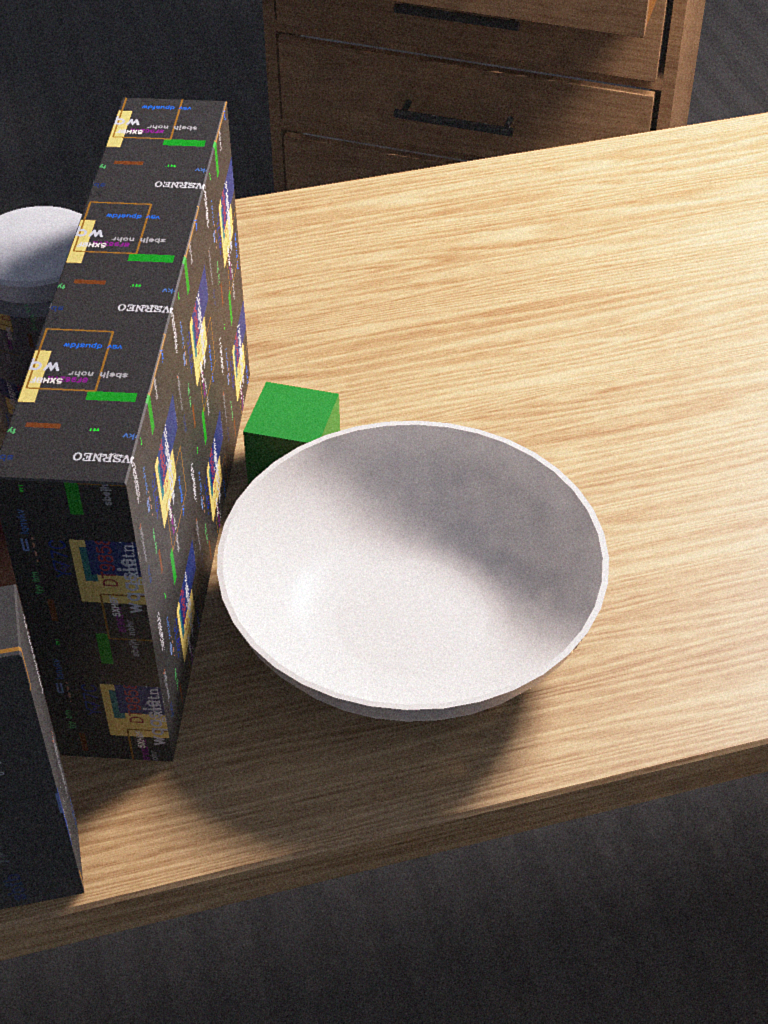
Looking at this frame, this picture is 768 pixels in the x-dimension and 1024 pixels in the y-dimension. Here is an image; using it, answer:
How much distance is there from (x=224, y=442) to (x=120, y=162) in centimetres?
16.8

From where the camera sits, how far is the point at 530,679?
2.435ft

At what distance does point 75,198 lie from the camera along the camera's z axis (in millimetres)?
2279

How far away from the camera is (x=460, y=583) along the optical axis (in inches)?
33.41

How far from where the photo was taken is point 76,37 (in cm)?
259.6

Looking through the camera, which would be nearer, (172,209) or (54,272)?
(172,209)

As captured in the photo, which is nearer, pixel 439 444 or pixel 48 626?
pixel 48 626

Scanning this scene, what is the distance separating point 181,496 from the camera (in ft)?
2.497

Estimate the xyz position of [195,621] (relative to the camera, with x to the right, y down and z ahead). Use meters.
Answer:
(-0.097, 0.056, 0.818)

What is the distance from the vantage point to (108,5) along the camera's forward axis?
8.759ft

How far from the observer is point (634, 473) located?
35.91 inches

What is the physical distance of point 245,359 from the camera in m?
0.950

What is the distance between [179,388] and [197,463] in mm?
67

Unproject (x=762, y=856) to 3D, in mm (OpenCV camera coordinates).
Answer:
(361, 328, 1517)

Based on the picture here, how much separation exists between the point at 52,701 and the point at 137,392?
0.537 feet

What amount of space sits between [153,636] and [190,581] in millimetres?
91

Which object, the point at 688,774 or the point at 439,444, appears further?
the point at 439,444
